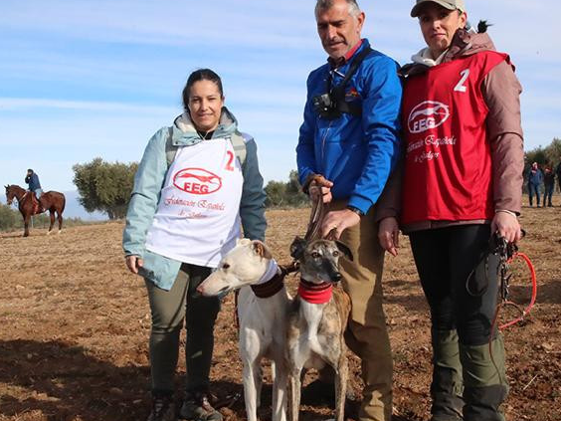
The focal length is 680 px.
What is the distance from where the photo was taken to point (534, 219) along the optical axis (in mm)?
22804

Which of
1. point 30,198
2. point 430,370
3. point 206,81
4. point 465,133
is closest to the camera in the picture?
point 465,133

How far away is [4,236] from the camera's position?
28769 millimetres

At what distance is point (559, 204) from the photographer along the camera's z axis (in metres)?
32.8

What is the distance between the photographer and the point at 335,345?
13.7 feet

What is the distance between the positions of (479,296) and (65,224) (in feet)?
127

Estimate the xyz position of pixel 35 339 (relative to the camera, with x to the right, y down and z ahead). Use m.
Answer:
(-3.00, 1.58, 8.30)

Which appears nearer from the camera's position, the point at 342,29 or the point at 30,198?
the point at 342,29

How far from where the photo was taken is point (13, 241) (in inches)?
990

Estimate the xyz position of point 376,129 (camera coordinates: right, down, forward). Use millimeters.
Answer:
(596, -499, 4189)

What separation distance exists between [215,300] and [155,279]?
1.74ft

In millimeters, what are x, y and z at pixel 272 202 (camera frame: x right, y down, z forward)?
(-686, -654, 56356)

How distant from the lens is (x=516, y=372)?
5935 mm

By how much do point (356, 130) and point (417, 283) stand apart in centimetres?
676

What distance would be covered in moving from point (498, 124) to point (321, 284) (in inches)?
55.8

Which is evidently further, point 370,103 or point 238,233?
point 238,233

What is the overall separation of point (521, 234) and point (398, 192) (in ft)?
2.82

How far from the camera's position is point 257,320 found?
4343 mm

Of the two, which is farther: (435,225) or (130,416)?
(130,416)

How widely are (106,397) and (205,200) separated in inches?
87.0

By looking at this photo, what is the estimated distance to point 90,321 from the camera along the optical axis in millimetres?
9281

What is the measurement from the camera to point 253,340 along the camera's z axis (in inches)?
170

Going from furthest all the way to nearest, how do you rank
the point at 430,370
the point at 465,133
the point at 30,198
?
1. the point at 30,198
2. the point at 430,370
3. the point at 465,133
